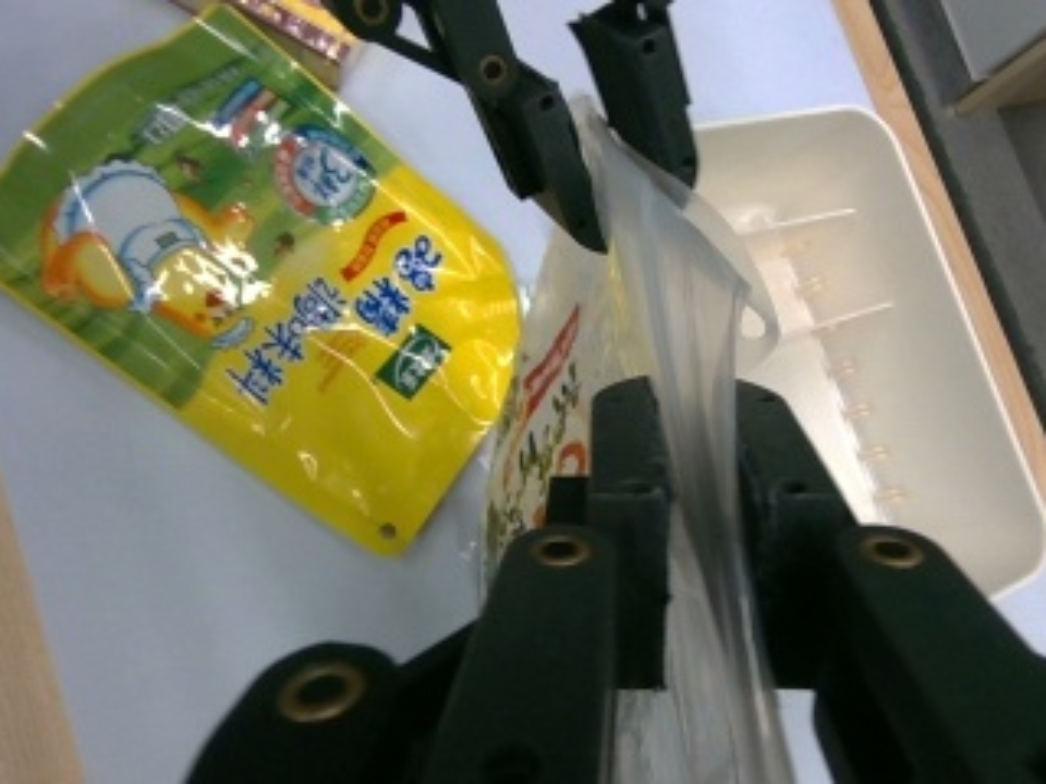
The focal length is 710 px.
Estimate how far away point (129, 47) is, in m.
0.30
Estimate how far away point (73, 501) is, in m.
0.26
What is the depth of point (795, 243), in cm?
38.1
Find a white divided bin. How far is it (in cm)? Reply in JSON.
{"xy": [874, 367], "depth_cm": 38.3}
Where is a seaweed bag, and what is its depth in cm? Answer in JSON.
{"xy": [201, 220], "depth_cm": 27.6}
